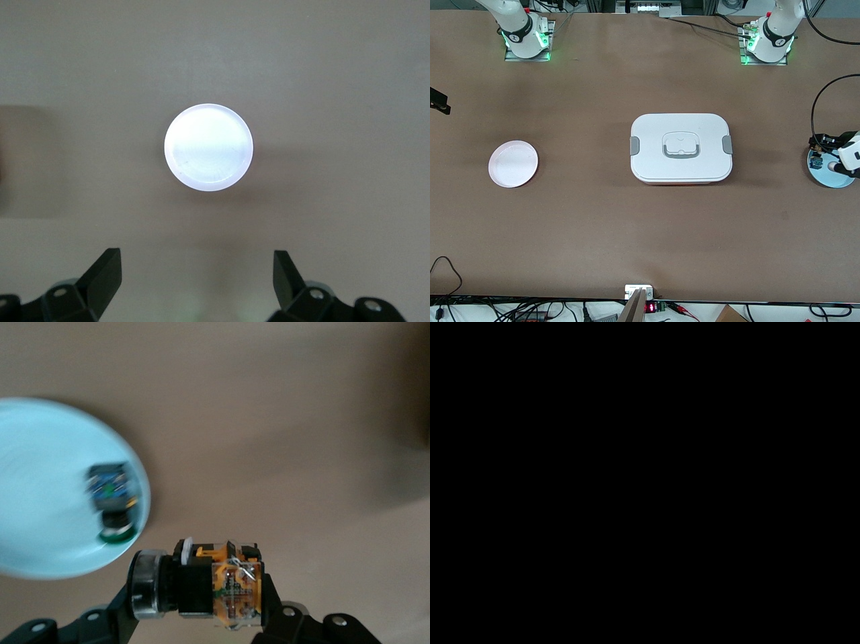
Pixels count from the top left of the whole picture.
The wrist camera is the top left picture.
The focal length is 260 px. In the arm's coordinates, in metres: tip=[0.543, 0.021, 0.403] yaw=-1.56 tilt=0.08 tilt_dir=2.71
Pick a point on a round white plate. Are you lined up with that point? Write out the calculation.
Round white plate: at (208, 147)
Spot straight below the gripper: (215, 155)
Offset right in the picture ≈ -0.016 m
Offset up in the picture ≈ 0.016 m
Picture right, in the arm's axes = (cos(yaw), sin(yaw)) = (cos(-1.56), sin(-1.56)) = (0.011, -1.000)
Picture up, in the arm's axes = (-sin(yaw), cos(yaw)) = (1.000, 0.011)
Move = offset right × picture right + offset up × picture up = -0.016 × (0.011, -1.000) + 0.016 × (1.000, 0.011) = (0.016, 0.016) m
Target = tip + move = (0.543, 0.021) + (0.016, 0.016) = (0.559, 0.037) m
Length of the move = √(0.016² + 0.016²) = 0.023 m
Lined up (within 0.02 m)? 0.023 ≥ 0.02, so no
